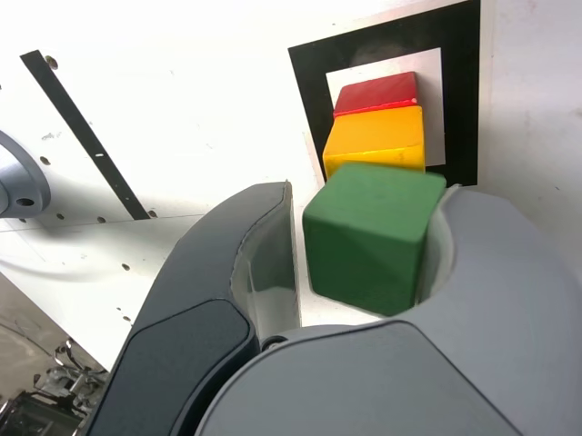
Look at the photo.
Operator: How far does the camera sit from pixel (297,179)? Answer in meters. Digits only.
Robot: 0.255
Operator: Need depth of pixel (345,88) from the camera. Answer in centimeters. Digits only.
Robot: 20.2
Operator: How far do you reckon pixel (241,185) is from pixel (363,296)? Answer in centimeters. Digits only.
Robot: 17.1
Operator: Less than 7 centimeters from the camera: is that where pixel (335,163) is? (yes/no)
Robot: No
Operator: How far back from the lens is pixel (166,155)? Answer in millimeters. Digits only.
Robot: 271
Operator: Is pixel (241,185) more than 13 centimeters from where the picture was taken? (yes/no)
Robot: Yes
